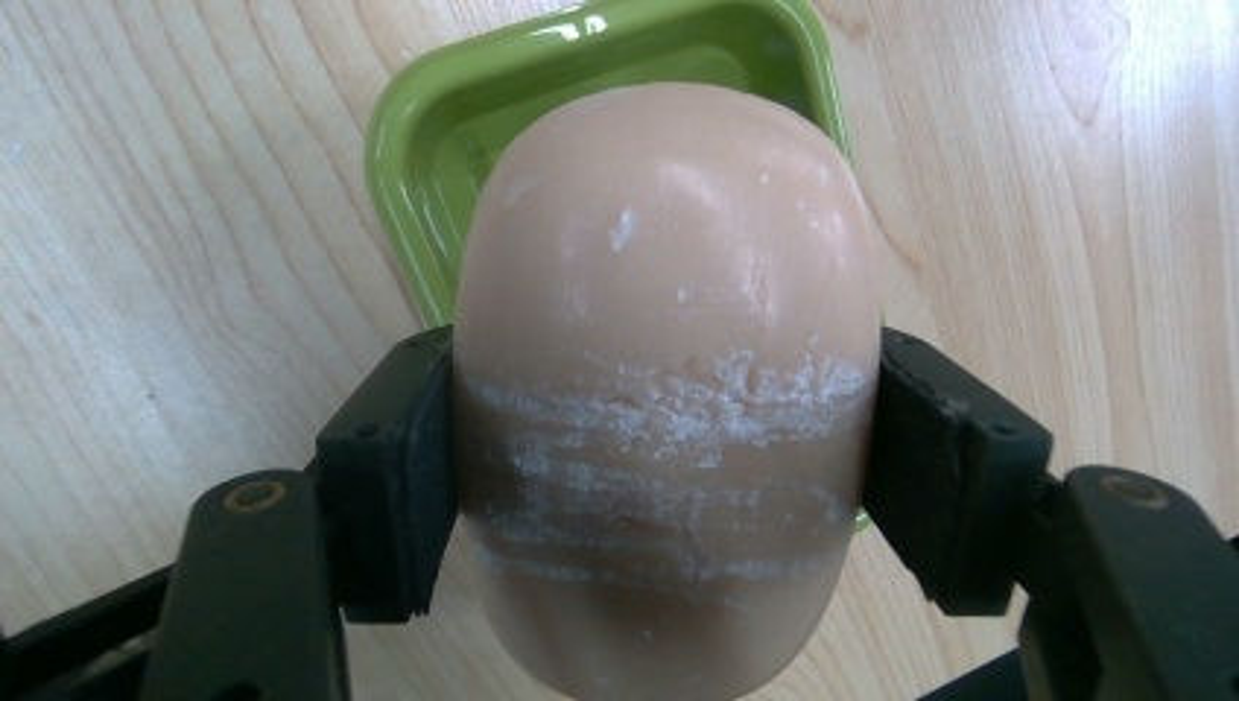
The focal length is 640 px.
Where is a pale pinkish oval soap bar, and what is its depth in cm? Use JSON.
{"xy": [664, 351], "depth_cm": 7.2}
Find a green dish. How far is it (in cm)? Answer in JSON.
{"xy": [463, 100], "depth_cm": 12.1}
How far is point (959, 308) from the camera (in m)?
0.190
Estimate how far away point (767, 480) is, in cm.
7.8
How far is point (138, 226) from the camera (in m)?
0.140
